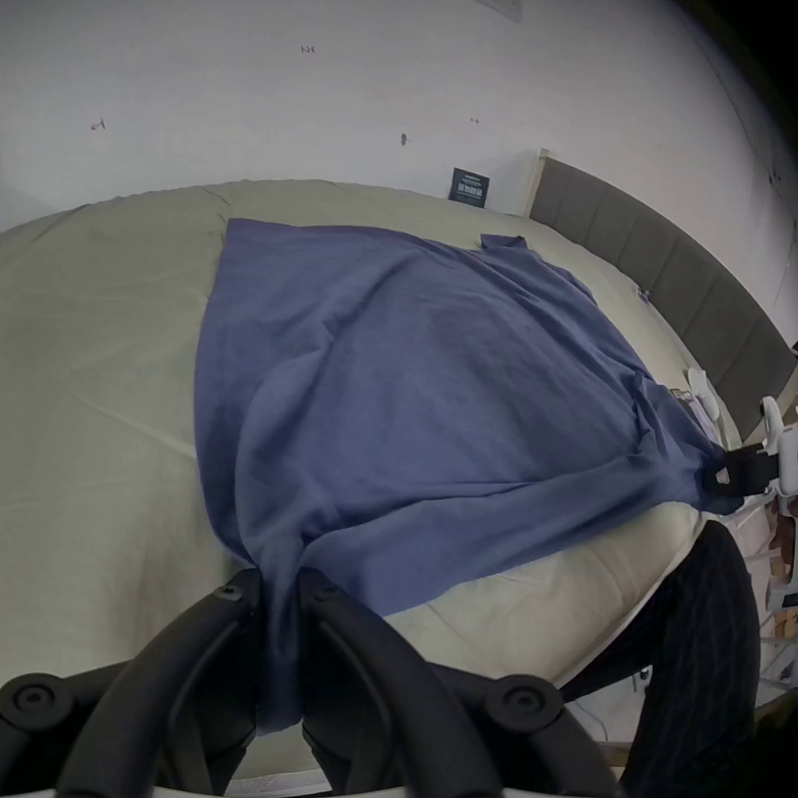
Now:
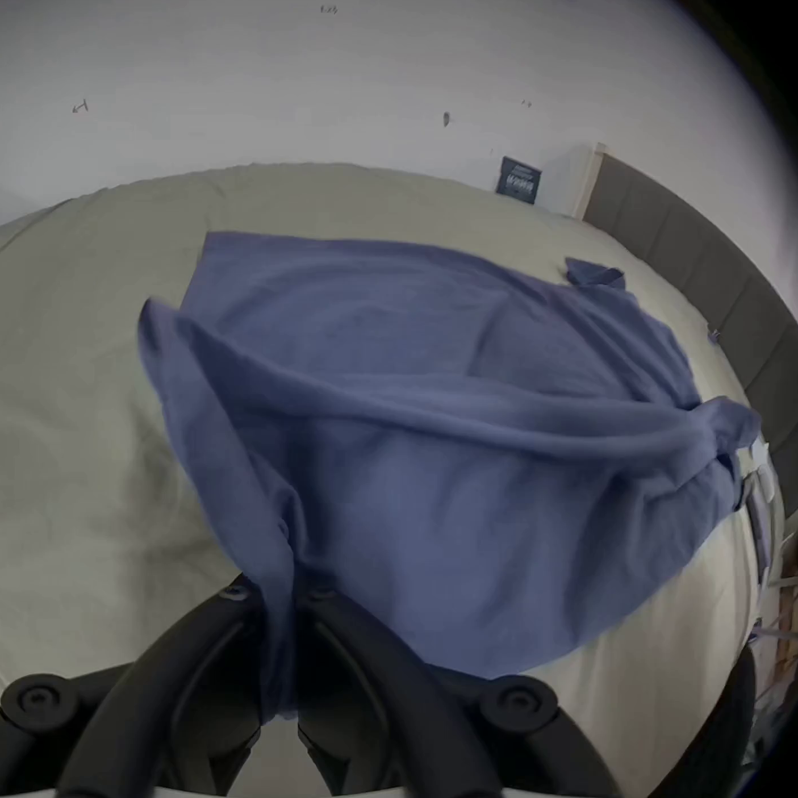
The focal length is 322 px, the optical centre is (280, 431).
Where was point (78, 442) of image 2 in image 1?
[165, 309]
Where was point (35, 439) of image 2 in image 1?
[133, 311]
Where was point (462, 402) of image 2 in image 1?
[376, 289]
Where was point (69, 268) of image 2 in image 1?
[122, 243]
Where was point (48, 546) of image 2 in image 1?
[150, 347]
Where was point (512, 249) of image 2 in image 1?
[438, 232]
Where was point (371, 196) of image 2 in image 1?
[336, 202]
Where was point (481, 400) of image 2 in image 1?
[388, 289]
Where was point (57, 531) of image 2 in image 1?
[156, 341]
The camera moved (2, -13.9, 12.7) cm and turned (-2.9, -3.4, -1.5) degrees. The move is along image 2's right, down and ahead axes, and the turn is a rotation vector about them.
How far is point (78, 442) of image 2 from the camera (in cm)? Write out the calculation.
Match in image 1: (165, 309)
Lens distortion: too large to triangulate
Depth by eye ≈ 15.3 cm
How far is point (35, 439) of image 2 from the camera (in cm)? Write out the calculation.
Match in image 1: (133, 311)
Lens distortion: too large to triangulate
Depth by eye ≈ 15.5 cm
